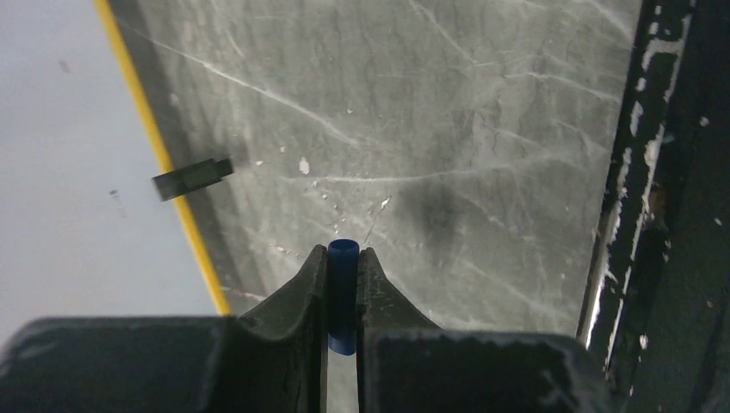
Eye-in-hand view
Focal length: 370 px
[request] Length of the straight line joining the spot at pixel (428, 56) and the spot at pixel (279, 97), in centimetres? Round it.
[reply] 8 centimeters.
[request] How far away does the spot at pixel (428, 56) sit from the point where this was shot, in centimetres? Round it.
[reply] 15 centimeters.
[request] I'm checking: the spot at pixel (387, 311) further than 18 centimeters from the camera? True or false?
[reply] False.
[request] Say the depth of the spot at pixel (713, 360). Give it in centimetres. Round it.
[reply] 14 centimeters.
[request] Please report the distance between the lens and the spot at pixel (279, 97). Give it in centimetres. Round it.
[reply] 19 centimeters.
[request] How distant is the spot at pixel (282, 169) from the spot at pixel (356, 205), in centimetres? Round it.
[reply] 5 centimeters.
[request] From where this photo was taken, how far away is the spot at pixel (356, 205), in centimetres? Round it.
[reply] 18 centimeters.
